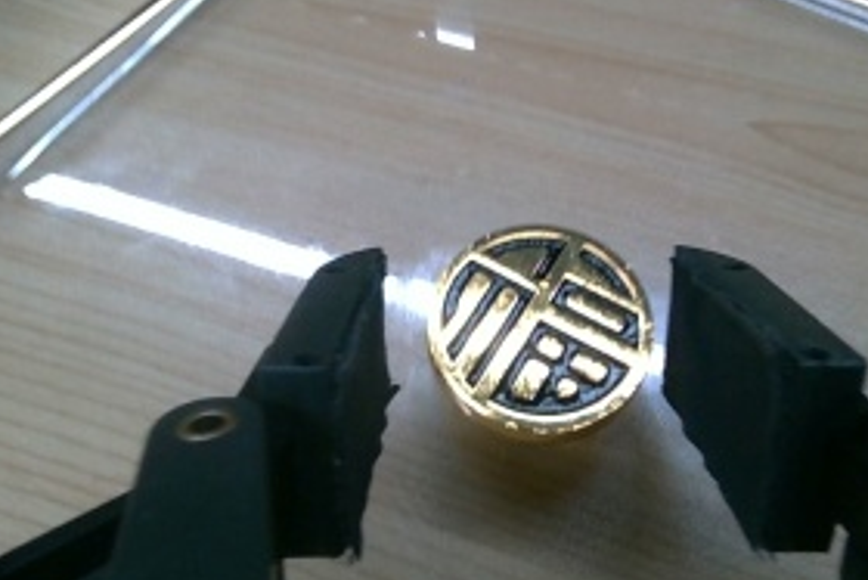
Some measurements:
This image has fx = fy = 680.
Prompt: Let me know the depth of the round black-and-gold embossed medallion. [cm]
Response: roughly 8.8 cm

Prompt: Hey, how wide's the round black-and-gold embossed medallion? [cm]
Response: roughly 2.8 cm

